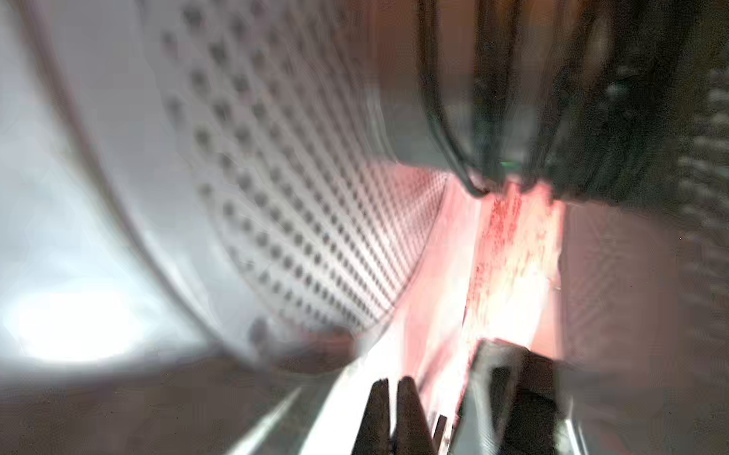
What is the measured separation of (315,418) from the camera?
98 mm

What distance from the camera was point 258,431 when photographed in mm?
73

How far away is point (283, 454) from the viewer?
0.085 metres

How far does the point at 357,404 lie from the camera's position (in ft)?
0.411

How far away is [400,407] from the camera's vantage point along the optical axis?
83mm

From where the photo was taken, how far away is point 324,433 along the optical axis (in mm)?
105

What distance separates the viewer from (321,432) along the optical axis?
0.103m

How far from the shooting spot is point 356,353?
117mm
